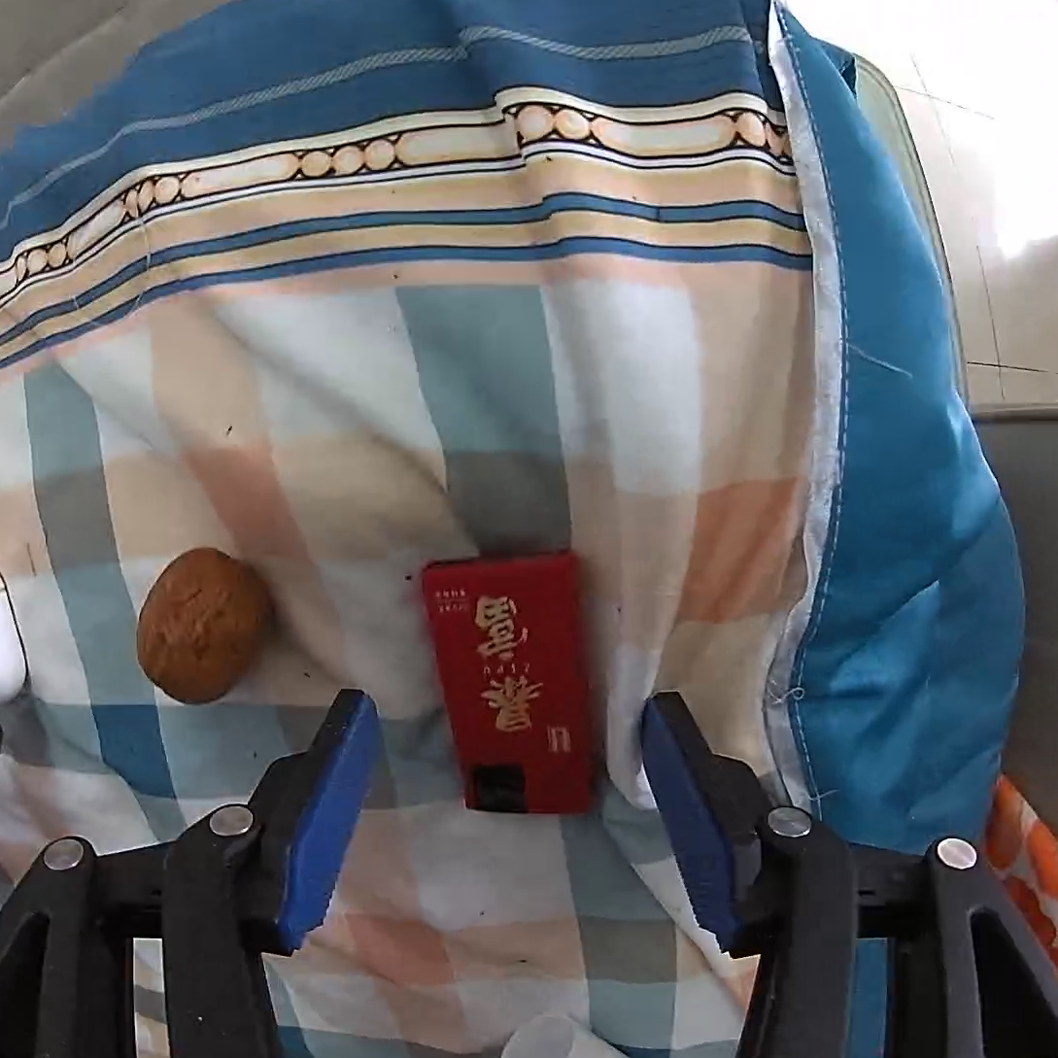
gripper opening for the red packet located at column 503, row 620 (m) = 0.032
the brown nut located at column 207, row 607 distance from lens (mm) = 130
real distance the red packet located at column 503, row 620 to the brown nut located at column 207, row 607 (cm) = 7.0
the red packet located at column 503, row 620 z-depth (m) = 0.125
